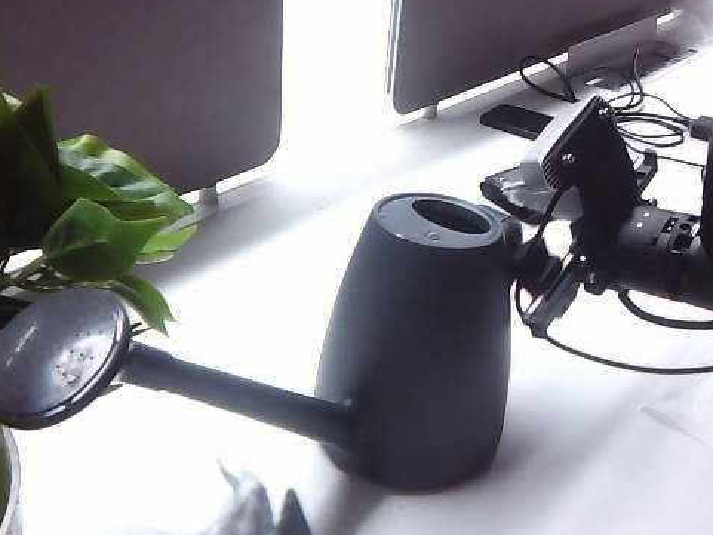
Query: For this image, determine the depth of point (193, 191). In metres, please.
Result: 0.735 metres
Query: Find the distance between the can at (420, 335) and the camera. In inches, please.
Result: 15.8 inches
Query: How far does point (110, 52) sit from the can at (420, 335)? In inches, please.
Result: 14.5 inches
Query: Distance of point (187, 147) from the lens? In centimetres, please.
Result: 66.5 centimetres
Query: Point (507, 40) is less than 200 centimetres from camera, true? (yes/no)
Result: Yes
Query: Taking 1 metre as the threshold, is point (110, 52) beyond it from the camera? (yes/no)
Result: No
